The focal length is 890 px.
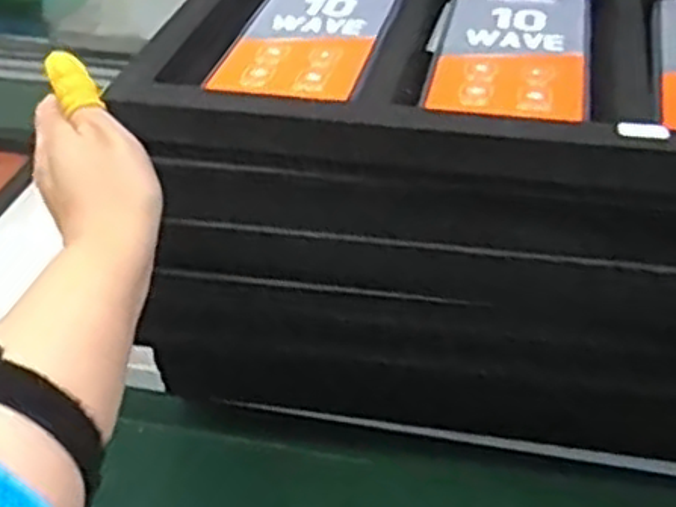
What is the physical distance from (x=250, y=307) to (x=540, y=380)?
0.159 meters

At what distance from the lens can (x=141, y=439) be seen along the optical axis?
55.4 cm

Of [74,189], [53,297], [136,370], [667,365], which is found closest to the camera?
[53,297]

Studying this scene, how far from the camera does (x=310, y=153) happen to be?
0.410 metres

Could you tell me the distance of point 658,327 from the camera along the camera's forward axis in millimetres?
436

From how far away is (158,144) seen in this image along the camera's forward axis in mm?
423

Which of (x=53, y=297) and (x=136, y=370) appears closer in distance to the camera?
(x=53, y=297)

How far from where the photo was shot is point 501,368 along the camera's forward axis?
476 millimetres

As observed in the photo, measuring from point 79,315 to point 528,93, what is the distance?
236 mm

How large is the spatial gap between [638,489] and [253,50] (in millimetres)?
335

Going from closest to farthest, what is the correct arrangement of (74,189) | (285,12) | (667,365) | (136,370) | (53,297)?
(53,297), (74,189), (667,365), (285,12), (136,370)

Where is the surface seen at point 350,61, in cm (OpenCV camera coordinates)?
(0.6, -9.9, 46.4)

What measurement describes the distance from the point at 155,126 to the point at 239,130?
0.041 m

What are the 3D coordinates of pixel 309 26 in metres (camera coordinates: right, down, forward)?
(-0.016, -0.126, 0.502)

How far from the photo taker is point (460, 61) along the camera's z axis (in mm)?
464

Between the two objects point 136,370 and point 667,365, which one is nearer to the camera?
point 667,365

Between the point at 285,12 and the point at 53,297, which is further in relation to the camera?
the point at 285,12

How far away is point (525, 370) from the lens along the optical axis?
1.544ft

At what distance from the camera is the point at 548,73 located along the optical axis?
45.2 cm

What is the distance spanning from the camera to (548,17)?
19.91 inches

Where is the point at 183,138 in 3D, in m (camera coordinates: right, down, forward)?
(-0.072, -0.054, 0.418)

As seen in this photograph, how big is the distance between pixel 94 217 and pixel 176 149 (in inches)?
2.12

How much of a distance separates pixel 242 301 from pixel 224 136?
0.097 meters
